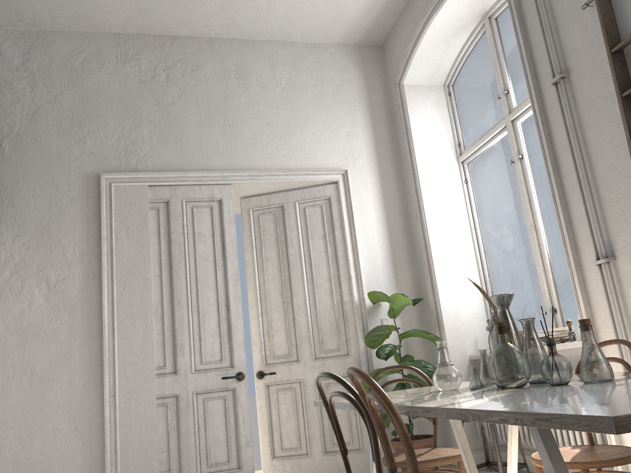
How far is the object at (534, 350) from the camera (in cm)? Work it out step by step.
Endpoints: (528, 317), (541, 383)
Real span ≈ 26.7 cm
Apparent span = √((541 - 528)² + (383 - 317)²) = 67 px
Focal length ≈ 550 px
Depth = focal length · real span / apparent span = 550 · 26.7 / 67 = 219.2 cm
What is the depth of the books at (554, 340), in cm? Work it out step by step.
Endpoints: (540, 339), (569, 340)
Real span ≈ 21.5 cm
Apparent span = √((569 - 540)² + (340 - 339)²) = 29 px
Depth = focal length · real span / apparent span = 550 · 21.5 / 29 = 407.8 cm
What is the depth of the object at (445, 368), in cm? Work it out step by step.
Endpoints: (445, 340), (445, 391)
Real span ≈ 22.9 cm
Apparent span = 391 - 340 = 51 px
Depth = focal length · real span / apparent span = 550 · 22.9 / 51 = 247.0 cm
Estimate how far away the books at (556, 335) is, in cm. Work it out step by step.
Endpoints: (538, 335), (567, 335)
Real span ≈ 22.0 cm
Apparent span = 567 - 538 = 29 px
Depth = focal length · real span / apparent span = 550 · 22.0 / 29 = 417.2 cm
